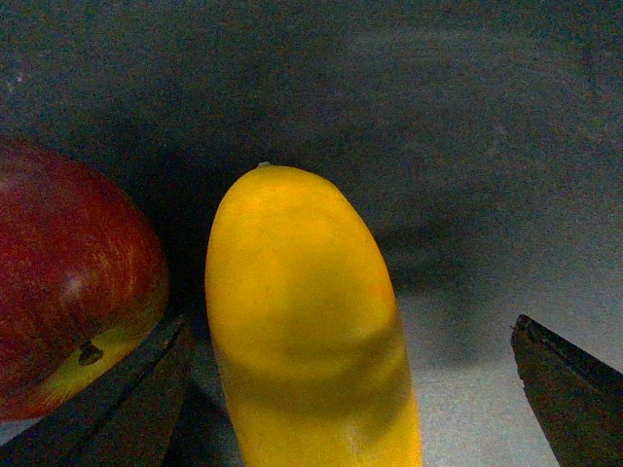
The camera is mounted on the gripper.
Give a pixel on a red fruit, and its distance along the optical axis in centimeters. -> (68, 282), 9.3 centimetres
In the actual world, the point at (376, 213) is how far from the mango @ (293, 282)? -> 6.4 centimetres
